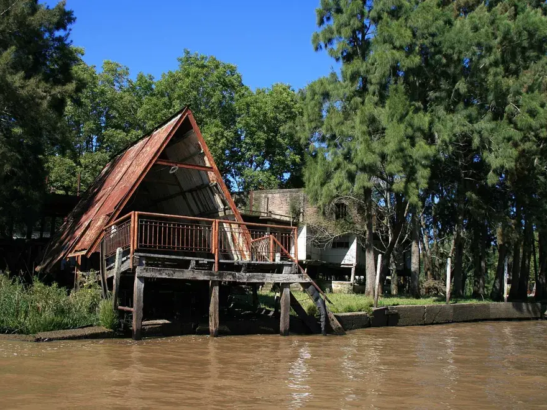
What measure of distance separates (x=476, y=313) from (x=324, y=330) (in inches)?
398

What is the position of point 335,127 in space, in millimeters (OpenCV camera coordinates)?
(2398, -2996, 22294)

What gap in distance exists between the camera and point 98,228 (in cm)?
1470

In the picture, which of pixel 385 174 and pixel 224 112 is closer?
pixel 385 174

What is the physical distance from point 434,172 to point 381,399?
20.2 metres

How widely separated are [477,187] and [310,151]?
356 inches

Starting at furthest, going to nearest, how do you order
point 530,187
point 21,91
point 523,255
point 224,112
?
1. point 224,112
2. point 523,255
3. point 530,187
4. point 21,91

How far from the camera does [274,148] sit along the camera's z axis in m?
39.6

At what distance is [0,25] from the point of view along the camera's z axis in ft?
55.8

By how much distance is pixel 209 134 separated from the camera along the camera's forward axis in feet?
118

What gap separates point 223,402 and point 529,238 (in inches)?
1052

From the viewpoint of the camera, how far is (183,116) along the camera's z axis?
52.1 feet

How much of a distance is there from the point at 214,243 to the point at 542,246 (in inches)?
967

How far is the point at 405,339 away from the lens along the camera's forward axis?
594 inches

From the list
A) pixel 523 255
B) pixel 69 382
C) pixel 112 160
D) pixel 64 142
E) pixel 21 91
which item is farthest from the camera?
pixel 523 255

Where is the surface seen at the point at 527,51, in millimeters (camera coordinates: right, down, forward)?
(10878, -6565, 24918)

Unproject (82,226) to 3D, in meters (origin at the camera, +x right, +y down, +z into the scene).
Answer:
(-5.36, 0.60, 16.25)

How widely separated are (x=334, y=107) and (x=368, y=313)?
9.09 metres

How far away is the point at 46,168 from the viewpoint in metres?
23.1

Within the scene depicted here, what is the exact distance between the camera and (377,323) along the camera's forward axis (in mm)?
17611

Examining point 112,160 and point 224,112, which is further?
point 224,112

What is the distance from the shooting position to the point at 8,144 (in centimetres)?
1632

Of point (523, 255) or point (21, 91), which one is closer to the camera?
point (21, 91)
